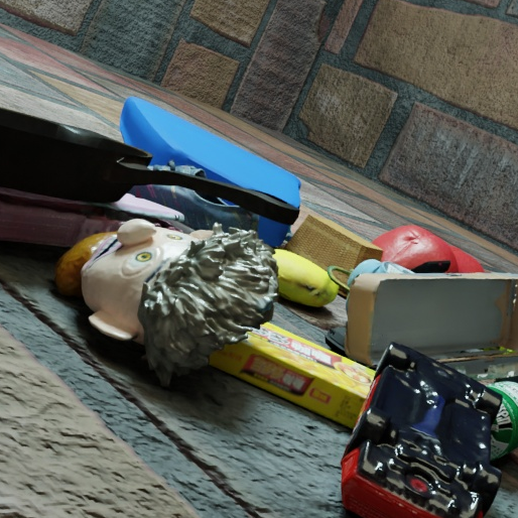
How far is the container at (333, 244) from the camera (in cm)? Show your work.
Endpoints: (303, 218), (379, 259)
Physical size ≈ 10.0 cm
Size in the image = √((379 - 303)² + (259 - 218)²) = 86 px
Focal length ≈ 920 px
Depth = focal length · physical size / size in the image = 920 · 10.0 / 86 = 107.0 cm
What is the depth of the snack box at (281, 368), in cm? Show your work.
Endpoints: (211, 354), (356, 421)
Physical size ≈ 11.2 cm
Size in the image = √((356 - 211)² + (421 - 354)²) = 160 px
Depth = focal length · physical size / size in the image = 920 · 11.2 / 160 = 64.4 cm
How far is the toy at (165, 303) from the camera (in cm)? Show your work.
Endpoints: (54, 282), (277, 282)
Physical size ≈ 14.2 cm
Size in the image = 277 - 54 = 223 px
Depth = focal length · physical size / size in the image = 920 · 14.2 / 223 = 58.6 cm
